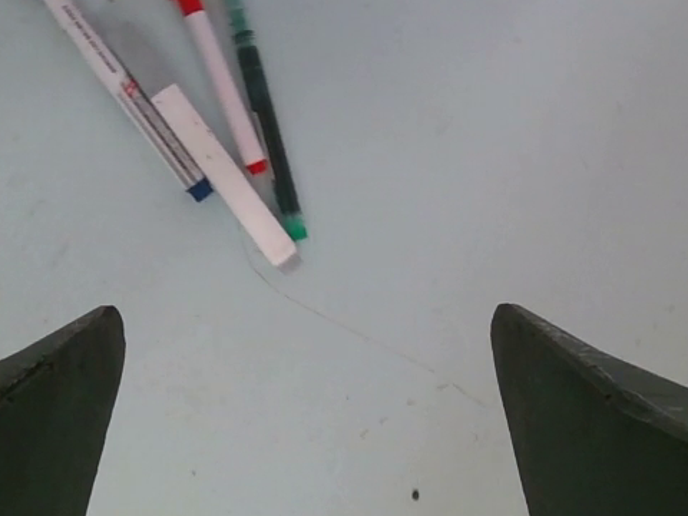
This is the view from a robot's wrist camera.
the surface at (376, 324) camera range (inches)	12
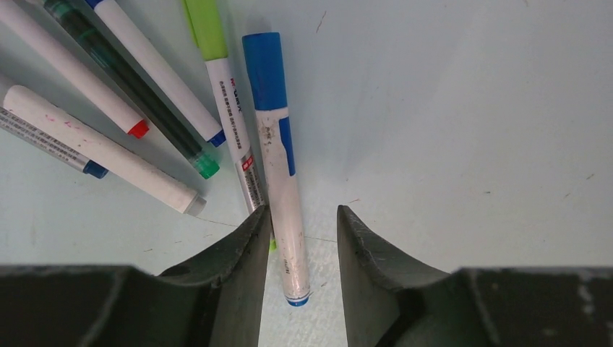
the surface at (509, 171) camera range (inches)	7
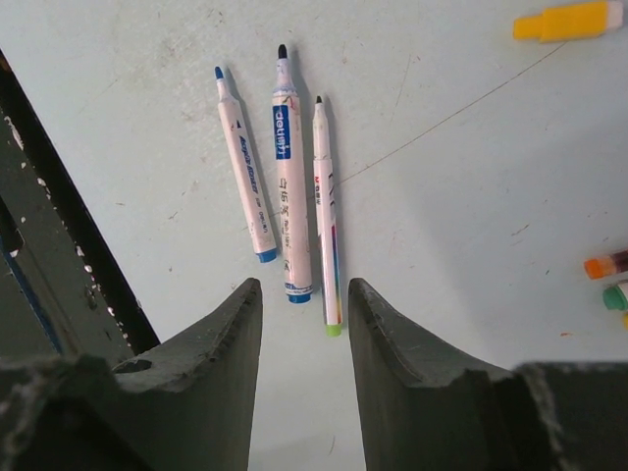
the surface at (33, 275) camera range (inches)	12
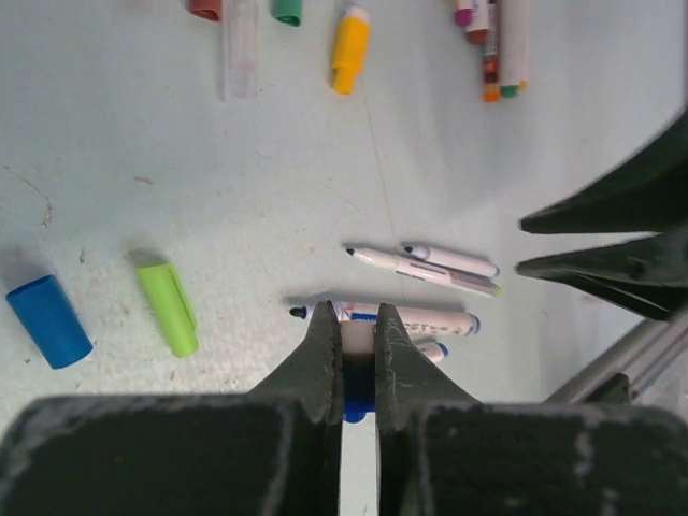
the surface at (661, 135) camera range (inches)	7
